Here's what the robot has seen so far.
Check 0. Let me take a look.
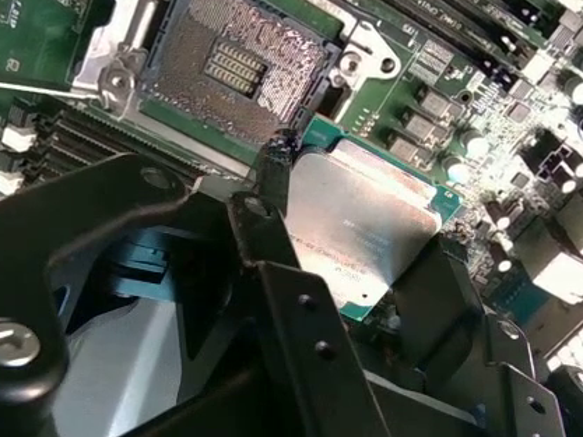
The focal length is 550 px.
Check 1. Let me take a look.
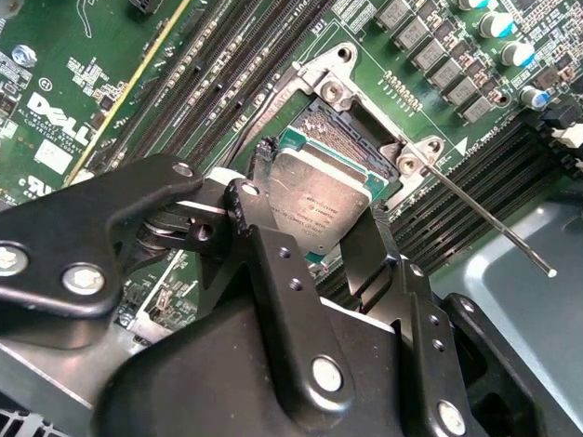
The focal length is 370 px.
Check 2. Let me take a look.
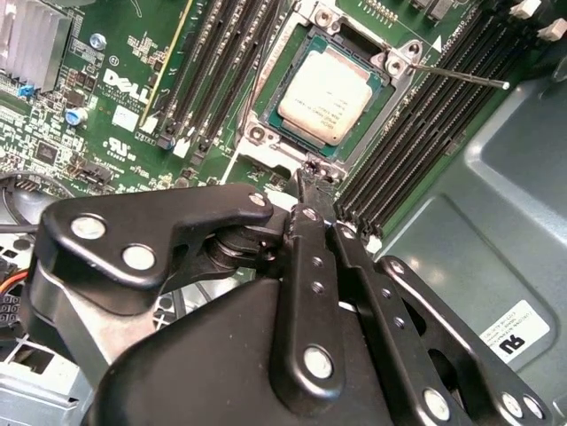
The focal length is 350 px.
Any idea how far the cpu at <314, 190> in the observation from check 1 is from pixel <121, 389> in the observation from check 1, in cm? 9.6 centimetres
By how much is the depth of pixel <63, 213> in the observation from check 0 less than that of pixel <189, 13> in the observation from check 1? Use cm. 4.4 centimetres
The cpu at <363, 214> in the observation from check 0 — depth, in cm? 14.4 centimetres
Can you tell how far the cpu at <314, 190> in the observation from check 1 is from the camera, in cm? 13.7 centimetres
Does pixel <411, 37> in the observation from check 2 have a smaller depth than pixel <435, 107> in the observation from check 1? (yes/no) no
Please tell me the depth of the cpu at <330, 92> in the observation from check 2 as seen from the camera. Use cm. 19.0 centimetres
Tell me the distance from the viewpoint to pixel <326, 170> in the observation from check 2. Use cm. 21.7 centimetres
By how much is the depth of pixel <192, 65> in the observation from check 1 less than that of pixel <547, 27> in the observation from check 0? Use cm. 4.0 centimetres
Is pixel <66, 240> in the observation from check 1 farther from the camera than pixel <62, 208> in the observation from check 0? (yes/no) no
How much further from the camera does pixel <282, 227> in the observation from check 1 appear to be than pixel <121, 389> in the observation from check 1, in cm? 8.9 centimetres
